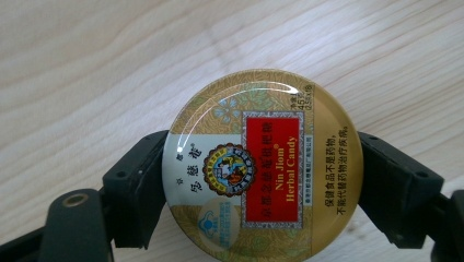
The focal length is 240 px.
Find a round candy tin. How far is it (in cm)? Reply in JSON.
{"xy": [263, 155], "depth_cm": 7.4}
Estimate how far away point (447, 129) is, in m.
0.113
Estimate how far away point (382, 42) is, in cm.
11.4
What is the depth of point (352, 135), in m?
0.074
